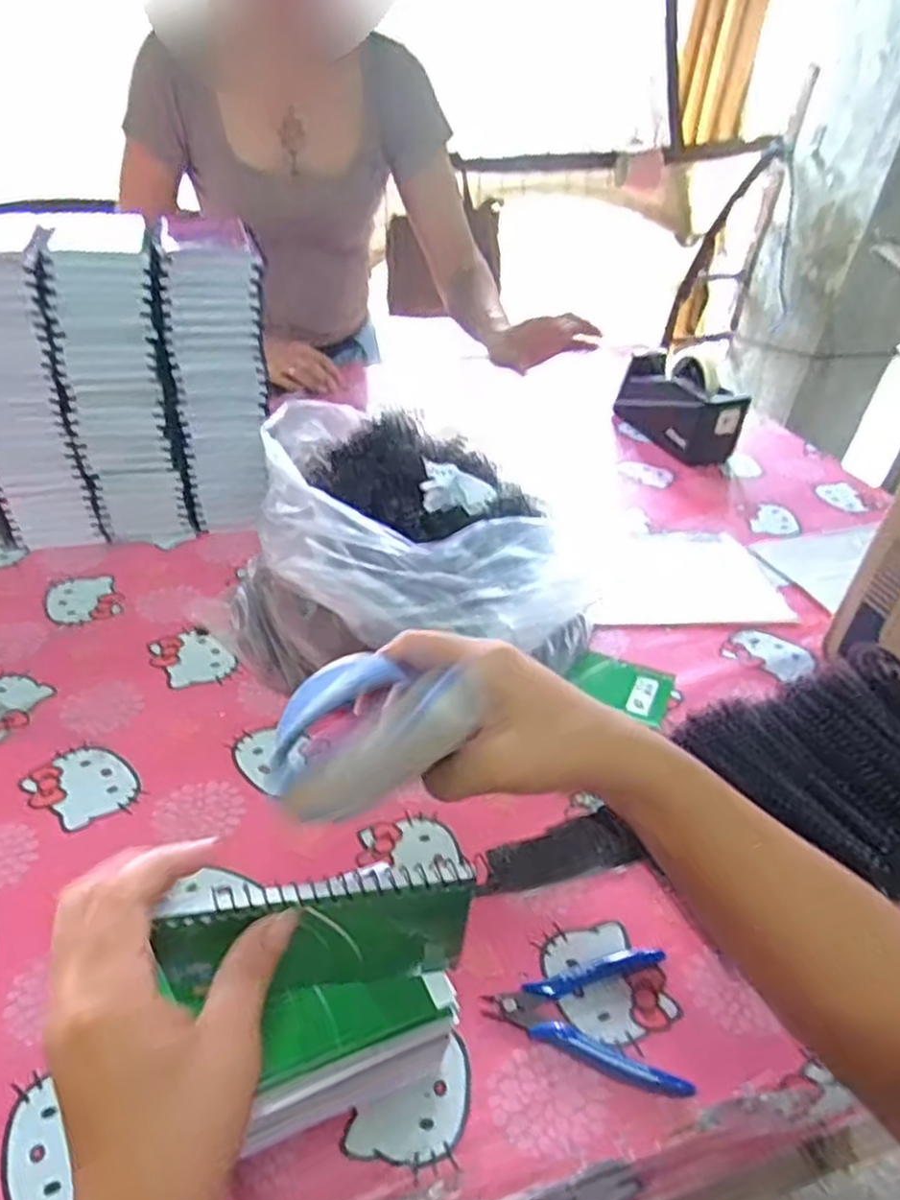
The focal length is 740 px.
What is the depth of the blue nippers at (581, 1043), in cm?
45.2
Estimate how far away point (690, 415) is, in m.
1.031
